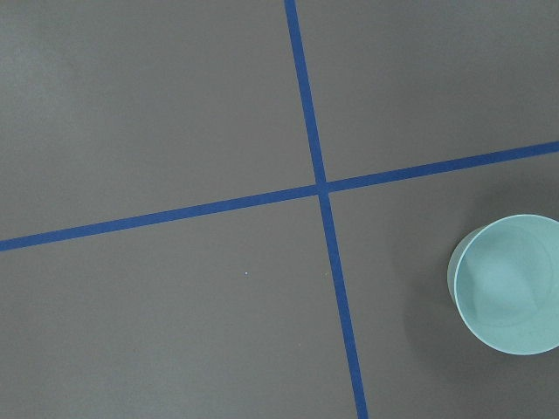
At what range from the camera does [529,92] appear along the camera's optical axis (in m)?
0.382

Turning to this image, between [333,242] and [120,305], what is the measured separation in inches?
8.62

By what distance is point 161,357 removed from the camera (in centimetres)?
40.3

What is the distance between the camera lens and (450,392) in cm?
40.2

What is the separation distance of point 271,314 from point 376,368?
117mm

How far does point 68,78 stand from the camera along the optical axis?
1.272 feet

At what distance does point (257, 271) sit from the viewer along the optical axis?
39.7 cm

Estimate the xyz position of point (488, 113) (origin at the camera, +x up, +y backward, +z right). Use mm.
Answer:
(92, -384, 198)

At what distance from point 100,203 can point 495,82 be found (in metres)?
0.395

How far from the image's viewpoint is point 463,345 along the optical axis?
39.9cm

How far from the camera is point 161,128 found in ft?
1.278

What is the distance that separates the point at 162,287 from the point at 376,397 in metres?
0.239

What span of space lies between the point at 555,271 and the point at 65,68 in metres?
0.509

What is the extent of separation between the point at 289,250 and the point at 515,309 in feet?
0.746

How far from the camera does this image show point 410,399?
40.2 centimetres

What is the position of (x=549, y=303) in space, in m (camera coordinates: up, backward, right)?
(-0.089, -0.392, 0.263)

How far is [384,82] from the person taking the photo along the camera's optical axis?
0.384 m

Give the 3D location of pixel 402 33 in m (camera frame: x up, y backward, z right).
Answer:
(0.167, -0.381, 0.115)
